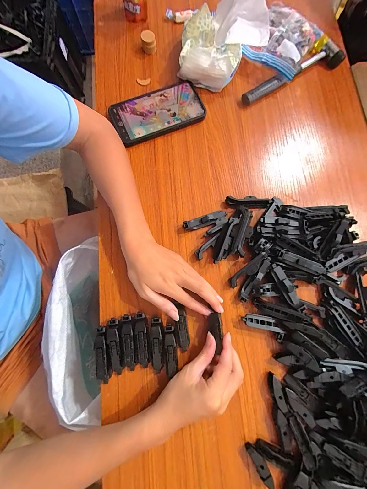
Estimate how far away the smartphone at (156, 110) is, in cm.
37.4
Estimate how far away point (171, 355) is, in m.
0.287
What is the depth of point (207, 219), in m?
0.332
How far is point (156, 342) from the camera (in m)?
0.286
